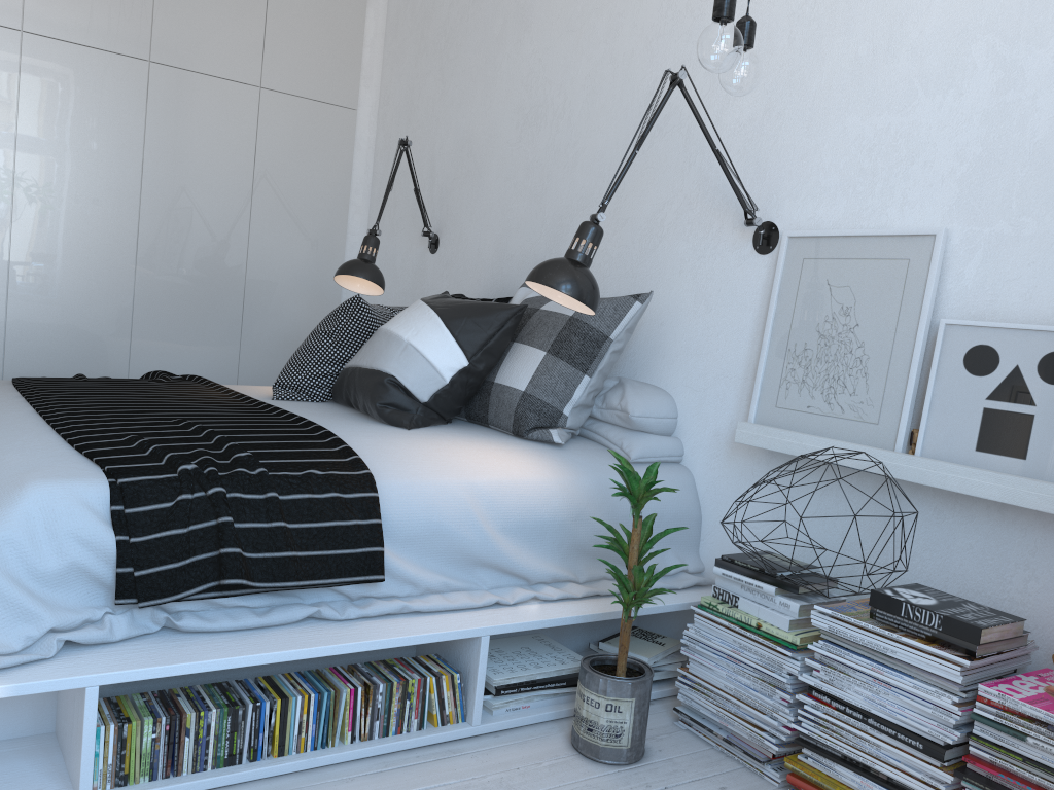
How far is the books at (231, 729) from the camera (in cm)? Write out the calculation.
Edge pixels: (224, 682), (233, 765)
Actual size ≈ 17.1 cm
Apparent size = sqrt((233 - 224)^2 + (765 - 682)^2) = 83 px
Focal length ≈ 910 px
Depth = focal length * actual size / apparent size = 910 * 17.1 / 83 = 187.5 cm
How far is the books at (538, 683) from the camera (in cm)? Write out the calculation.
Edge pixels: (485, 687), (577, 681)
Actual size ≈ 23.3 cm
Apparent size = sqrt((577 - 485)^2 + (687 - 681)^2) = 92 px
Depth = focal length * actual size / apparent size = 910 * 23.3 / 92 = 230.5 cm
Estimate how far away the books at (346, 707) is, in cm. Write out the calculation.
Edge pixels: (335, 666), (346, 744)
Actual size ≈ 17.1 cm
Apparent size = sqrt((346 - 335)^2 + (744 - 666)^2) = 79 px
Depth = focal length * actual size / apparent size = 910 * 17.1 / 79 = 197.0 cm
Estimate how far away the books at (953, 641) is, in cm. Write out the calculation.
Edge pixels: (871, 618), (1028, 642)
Actual size ≈ 32.0 cm
Apparent size = sqrt((1028 - 871)^2 + (642 - 618)^2) = 159 px
Depth = focal length * actual size / apparent size = 910 * 32.0 / 159 = 183.1 cm
